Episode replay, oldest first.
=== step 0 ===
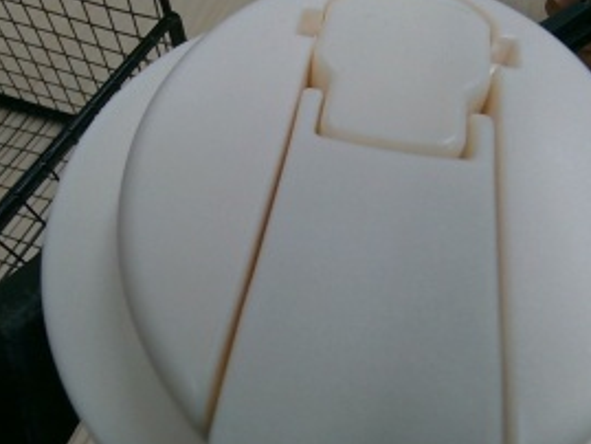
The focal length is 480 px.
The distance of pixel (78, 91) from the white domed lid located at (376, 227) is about 302mm.
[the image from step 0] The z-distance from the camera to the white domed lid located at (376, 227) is 53mm.
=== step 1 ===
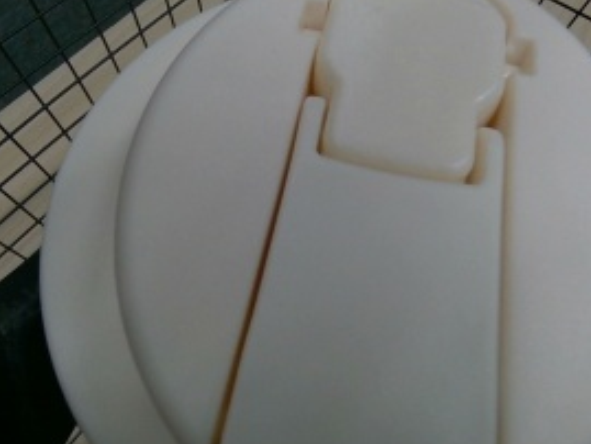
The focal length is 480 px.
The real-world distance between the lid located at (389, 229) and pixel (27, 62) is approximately 1240mm.
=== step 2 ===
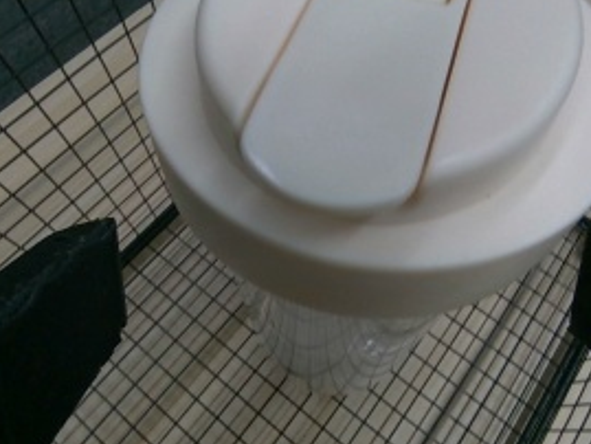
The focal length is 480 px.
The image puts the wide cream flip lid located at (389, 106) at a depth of 67mm.
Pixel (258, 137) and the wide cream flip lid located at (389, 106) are 19mm apart.
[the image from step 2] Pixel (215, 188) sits 68mm from the camera.
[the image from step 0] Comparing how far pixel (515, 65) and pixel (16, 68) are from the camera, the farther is pixel (16, 68).
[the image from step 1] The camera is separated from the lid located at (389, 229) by 53mm.
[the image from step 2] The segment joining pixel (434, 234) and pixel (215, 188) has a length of 31mm.
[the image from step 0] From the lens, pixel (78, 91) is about 302mm away.
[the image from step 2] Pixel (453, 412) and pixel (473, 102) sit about 195mm from each other.
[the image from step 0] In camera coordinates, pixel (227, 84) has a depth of 64mm.
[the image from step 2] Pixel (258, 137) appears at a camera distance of 65mm.
